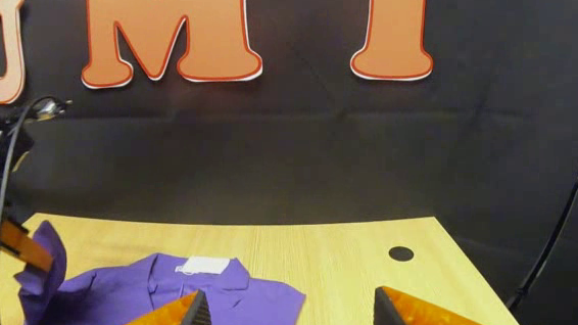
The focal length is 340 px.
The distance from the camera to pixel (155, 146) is 0.613 metres.
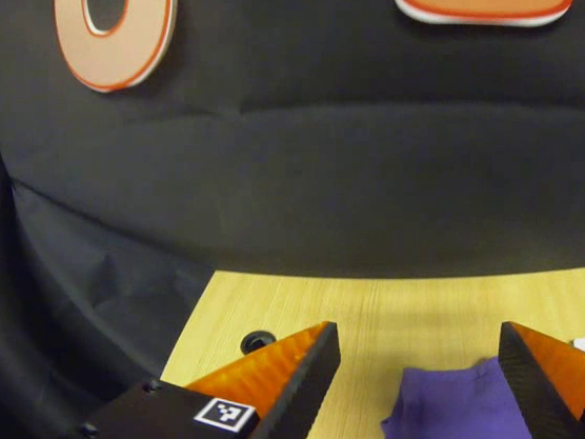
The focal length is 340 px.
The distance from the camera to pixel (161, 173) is 0.376 metres.
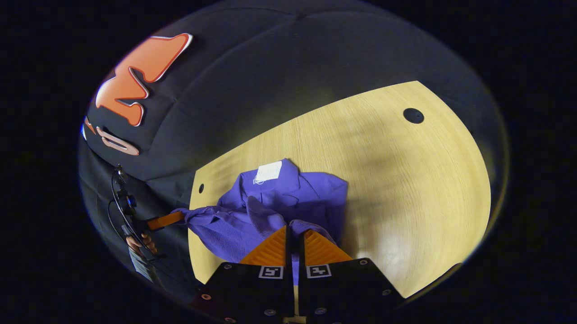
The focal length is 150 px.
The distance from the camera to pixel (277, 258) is 0.085 metres.
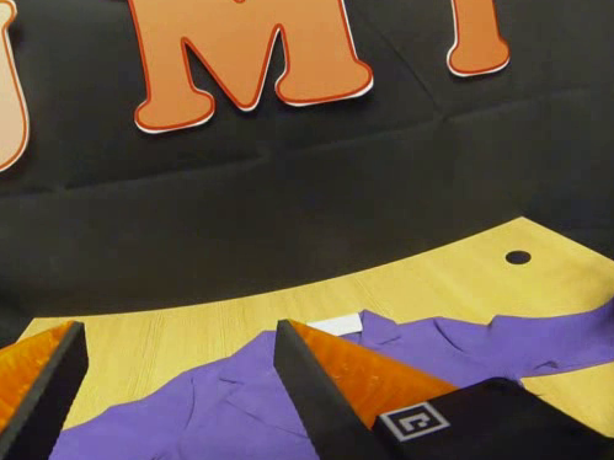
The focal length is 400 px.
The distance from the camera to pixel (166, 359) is 0.621 metres.
